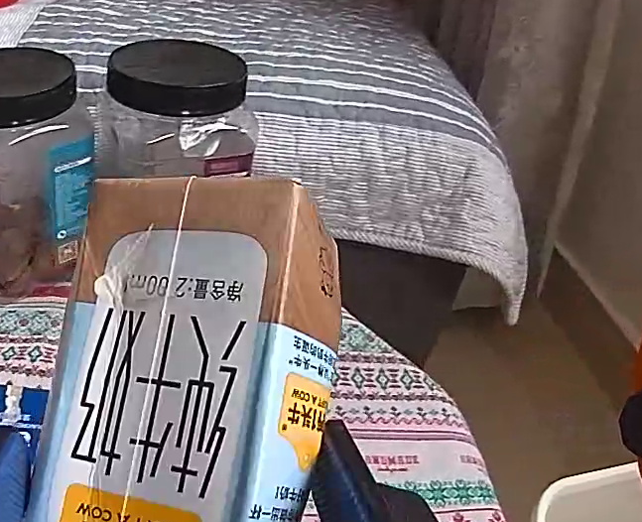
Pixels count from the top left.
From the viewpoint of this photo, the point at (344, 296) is 61.0cm away.
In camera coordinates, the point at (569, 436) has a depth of 78.6cm.
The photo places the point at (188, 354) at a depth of 10.2cm.
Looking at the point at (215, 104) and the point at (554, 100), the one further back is the point at (554, 100).
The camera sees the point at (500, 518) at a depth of 34.6cm.
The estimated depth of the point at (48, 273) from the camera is 40.5cm.
